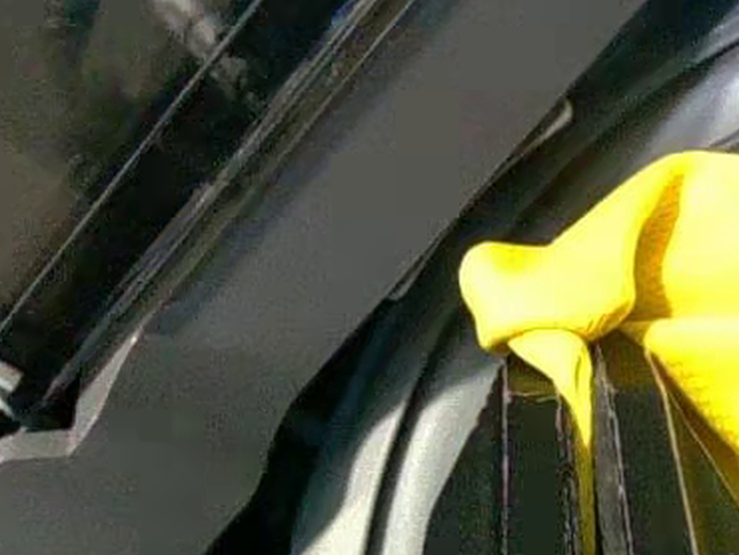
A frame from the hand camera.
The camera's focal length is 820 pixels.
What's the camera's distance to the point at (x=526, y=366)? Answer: about 0.095 m
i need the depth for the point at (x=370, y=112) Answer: about 0.265 m
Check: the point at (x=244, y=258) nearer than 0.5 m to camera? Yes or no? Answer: yes
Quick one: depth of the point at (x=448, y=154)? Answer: about 0.277 m
